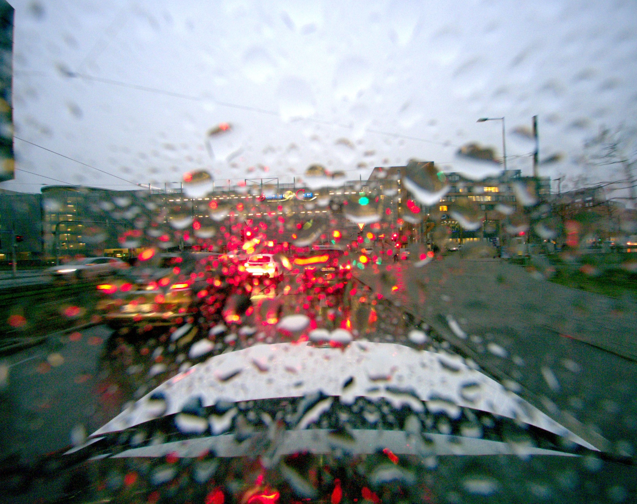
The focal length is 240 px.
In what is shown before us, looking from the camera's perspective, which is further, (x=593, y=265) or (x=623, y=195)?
(x=593, y=265)

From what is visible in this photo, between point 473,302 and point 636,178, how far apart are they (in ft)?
28.5

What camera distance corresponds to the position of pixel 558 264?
13.5 meters

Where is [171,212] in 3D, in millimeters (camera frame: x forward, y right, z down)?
(77306, -49189, -12315)

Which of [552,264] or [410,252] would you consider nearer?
[552,264]

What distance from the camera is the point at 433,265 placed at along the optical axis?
17.3m

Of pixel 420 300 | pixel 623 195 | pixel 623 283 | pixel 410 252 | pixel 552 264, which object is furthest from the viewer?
pixel 410 252

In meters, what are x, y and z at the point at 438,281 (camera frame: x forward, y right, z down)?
(9.67, 4.67, 1.25)

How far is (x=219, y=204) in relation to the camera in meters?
76.8

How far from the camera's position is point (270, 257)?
41.9 feet

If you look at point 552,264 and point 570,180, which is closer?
point 570,180

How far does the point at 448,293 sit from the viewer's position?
7.35 m

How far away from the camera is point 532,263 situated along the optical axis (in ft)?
47.6

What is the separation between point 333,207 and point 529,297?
55.1 feet

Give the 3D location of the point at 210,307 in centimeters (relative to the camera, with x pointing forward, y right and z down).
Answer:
(480, -227, 114)

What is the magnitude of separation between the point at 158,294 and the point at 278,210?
74219 mm

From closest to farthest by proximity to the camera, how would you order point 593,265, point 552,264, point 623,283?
point 623,283 → point 593,265 → point 552,264

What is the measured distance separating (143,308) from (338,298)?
18.0 feet

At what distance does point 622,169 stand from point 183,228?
3515 inches

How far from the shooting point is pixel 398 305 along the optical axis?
650 centimetres

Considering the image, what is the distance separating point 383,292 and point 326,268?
222 centimetres

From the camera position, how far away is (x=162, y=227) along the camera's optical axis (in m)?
76.9

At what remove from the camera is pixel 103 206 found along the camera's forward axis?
7828cm
